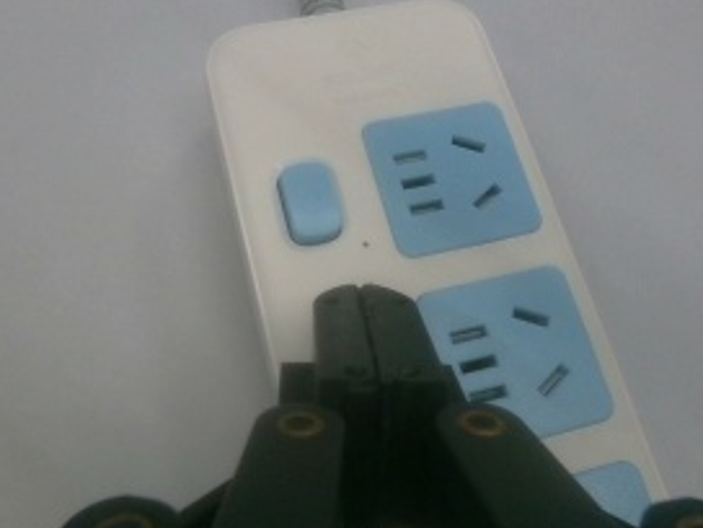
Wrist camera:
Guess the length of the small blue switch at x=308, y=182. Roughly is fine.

18 mm

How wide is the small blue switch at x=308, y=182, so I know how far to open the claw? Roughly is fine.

12 mm

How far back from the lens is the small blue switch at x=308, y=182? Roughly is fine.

122 mm

